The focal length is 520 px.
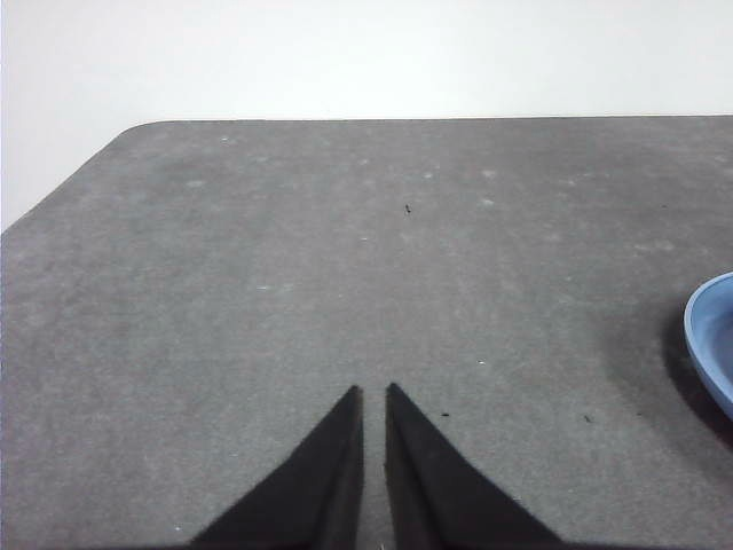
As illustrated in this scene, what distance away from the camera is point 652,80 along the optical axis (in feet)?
2.286

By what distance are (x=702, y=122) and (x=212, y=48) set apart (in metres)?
0.644

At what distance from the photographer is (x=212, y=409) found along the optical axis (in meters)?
0.274

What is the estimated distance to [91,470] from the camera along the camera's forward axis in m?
0.243

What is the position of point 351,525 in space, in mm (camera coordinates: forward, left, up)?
(103, 5, -49)

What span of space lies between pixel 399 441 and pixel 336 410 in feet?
0.058

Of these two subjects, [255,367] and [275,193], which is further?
[275,193]

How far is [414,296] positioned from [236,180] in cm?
26.6

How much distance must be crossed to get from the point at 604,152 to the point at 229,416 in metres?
0.516

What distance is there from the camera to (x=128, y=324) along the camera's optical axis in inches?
13.17

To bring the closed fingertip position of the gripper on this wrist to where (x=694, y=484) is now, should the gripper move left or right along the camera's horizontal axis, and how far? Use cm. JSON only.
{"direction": "right", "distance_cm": 14.4}

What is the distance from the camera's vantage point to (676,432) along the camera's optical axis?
10.28 inches

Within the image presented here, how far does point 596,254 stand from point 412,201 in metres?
0.170

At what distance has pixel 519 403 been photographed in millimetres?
277

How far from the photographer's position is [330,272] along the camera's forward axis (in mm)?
387

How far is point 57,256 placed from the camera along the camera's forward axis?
0.406 meters

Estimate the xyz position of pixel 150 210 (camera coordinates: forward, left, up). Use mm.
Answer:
(474, 204, 59)

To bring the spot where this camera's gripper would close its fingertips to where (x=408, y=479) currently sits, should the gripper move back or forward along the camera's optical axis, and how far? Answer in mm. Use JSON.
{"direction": "back", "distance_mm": 37}

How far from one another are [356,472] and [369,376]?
190 mm

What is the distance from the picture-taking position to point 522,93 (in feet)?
2.290

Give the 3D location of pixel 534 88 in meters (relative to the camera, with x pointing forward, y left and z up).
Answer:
(0.696, -0.212, 0.249)

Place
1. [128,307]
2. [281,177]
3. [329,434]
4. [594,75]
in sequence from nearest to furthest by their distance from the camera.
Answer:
[329,434] → [128,307] → [281,177] → [594,75]

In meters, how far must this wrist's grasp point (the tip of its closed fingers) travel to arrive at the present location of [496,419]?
0.164

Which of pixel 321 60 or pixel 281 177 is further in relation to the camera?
pixel 321 60

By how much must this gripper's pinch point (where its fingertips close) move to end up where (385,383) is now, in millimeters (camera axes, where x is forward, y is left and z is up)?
(167, -5, -31)

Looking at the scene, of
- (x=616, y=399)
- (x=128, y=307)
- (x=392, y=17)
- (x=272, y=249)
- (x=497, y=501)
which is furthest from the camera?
(x=392, y=17)

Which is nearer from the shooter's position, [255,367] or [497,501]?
[497,501]
